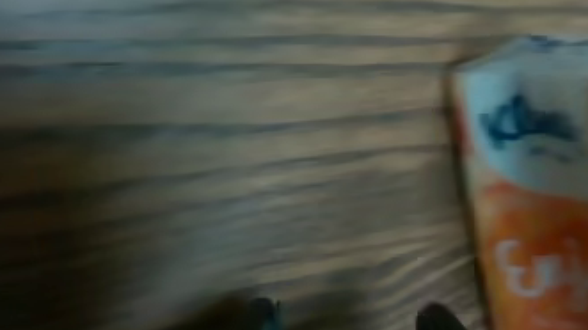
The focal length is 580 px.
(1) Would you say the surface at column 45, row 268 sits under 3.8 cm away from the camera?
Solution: no
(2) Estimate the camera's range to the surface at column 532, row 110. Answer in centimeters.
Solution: about 10.1 cm
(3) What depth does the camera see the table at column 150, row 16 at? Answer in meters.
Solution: about 0.093 m
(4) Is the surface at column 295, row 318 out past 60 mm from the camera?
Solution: yes
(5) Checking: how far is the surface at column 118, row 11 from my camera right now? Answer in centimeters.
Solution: about 9.0 cm
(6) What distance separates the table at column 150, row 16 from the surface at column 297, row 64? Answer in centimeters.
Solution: about 2.7 cm
